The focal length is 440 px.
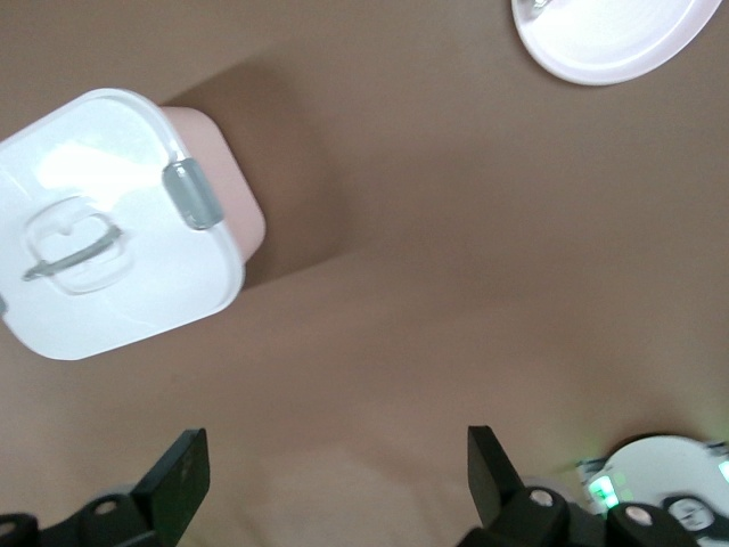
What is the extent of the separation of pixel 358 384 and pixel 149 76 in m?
0.494

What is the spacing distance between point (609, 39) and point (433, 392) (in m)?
0.477

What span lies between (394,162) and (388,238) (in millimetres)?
96

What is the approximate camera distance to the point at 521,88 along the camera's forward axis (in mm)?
463

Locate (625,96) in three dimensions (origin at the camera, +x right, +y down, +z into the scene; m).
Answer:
(0.266, -0.184, 0.449)

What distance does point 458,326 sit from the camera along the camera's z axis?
1.937 ft

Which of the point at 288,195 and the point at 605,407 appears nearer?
the point at 288,195

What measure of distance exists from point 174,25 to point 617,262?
58.6cm

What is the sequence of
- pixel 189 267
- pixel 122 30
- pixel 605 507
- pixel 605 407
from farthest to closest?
pixel 605 507, pixel 605 407, pixel 122 30, pixel 189 267

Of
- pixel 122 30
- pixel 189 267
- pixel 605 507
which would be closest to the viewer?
pixel 189 267

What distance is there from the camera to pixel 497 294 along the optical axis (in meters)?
0.562

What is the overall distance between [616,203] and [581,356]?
0.205 m

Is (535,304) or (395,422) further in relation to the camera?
(395,422)

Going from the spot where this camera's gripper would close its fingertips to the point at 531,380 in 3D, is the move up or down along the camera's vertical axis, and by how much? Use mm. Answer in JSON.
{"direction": "down", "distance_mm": 84}

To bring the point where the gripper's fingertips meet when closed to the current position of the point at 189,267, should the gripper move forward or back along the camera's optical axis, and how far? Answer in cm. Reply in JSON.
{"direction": "forward", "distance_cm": 28.4}

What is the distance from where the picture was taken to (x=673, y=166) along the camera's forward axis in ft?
1.530

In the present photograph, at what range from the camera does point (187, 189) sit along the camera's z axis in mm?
411

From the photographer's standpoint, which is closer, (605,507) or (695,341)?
(695,341)

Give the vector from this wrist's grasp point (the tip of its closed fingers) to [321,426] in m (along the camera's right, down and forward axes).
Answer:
(-0.062, 0.185, 0.546)

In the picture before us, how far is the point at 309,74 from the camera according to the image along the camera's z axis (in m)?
0.497

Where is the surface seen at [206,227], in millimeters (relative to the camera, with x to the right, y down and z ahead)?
(-154, -46, 424)

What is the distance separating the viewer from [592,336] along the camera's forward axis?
0.561 meters

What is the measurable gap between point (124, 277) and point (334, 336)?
283 millimetres

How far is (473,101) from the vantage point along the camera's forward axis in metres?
0.478

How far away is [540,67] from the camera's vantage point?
452 mm

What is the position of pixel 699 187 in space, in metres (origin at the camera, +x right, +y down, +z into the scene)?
(0.358, -0.095, 0.469)

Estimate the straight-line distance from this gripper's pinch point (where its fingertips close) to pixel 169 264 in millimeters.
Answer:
353
